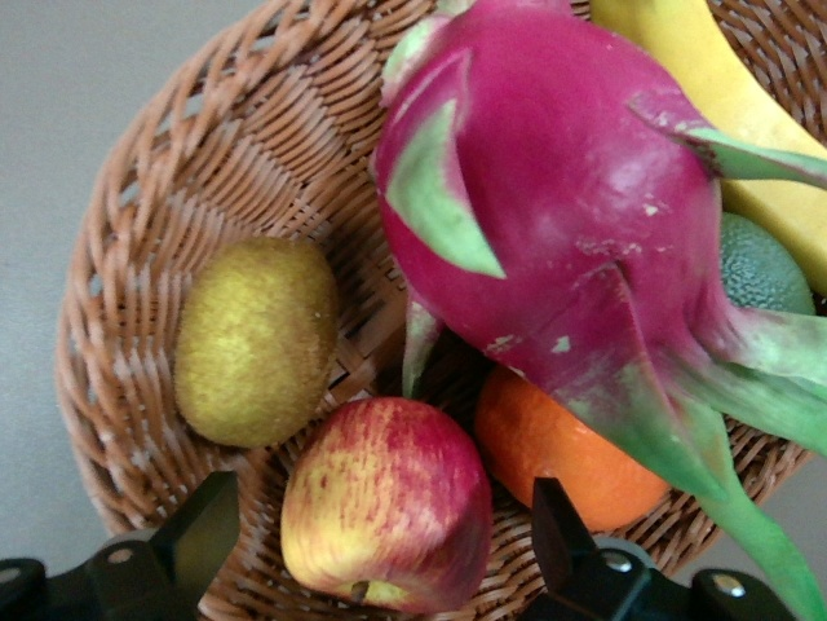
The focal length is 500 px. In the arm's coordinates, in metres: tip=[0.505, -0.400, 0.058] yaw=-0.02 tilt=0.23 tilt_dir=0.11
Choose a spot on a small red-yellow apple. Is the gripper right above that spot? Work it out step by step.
Small red-yellow apple: at (385, 520)
Going straight down, the gripper lands at: (386, 505)
Gap right in the image ≈ -0.003 m
Gap up in the image ≈ 0.003 m
Image right, in the arm's axes = (cos(yaw), sin(yaw)) = (cos(-0.02), sin(-0.02)) = (1.000, -0.020)
Image up, in the arm's axes = (-sin(yaw), cos(yaw)) = (0.020, 1.000)
Move = gap right × image right + gap up × image up = -0.003 × (1.000, -0.020) + 0.003 × (0.020, 1.000) = (-0.003, 0.003) m
New position = tip + move = (0.505, -0.400) + (-0.003, 0.003) = (0.502, -0.397) m
Distance to move = √((-0.003)² + 0.003²) = 0.004 m
Lined up (within 0.02 m)? 0.004 < 0.02, so yes
